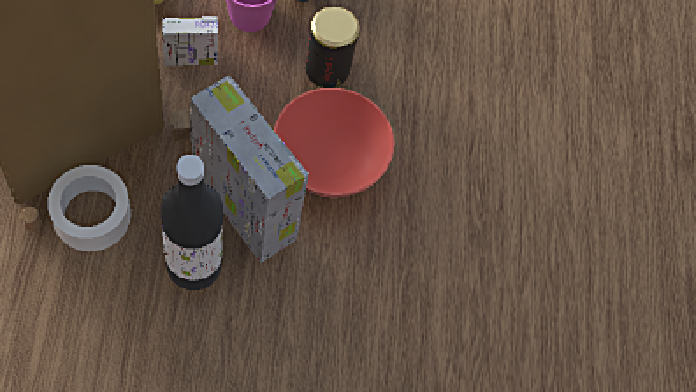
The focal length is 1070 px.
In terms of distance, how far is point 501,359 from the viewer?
144.1cm

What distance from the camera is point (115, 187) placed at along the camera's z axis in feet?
4.68

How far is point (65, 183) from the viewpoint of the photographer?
4.657 ft

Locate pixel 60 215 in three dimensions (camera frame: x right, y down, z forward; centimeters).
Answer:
(-38.3, 2.7, 140.0)

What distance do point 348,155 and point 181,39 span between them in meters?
0.29

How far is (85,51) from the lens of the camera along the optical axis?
4.057 feet

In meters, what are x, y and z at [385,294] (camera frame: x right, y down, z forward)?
(0.049, 0.132, 1.459)

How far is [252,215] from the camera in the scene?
4.469ft

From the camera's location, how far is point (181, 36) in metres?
1.50

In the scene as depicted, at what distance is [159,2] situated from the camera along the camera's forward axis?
62.30 inches

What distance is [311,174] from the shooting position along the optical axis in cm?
151.6

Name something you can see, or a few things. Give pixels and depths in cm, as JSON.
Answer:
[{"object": "bottle", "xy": [192, 227], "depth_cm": 125.0}, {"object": "box", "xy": [248, 167], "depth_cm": 128.0}]
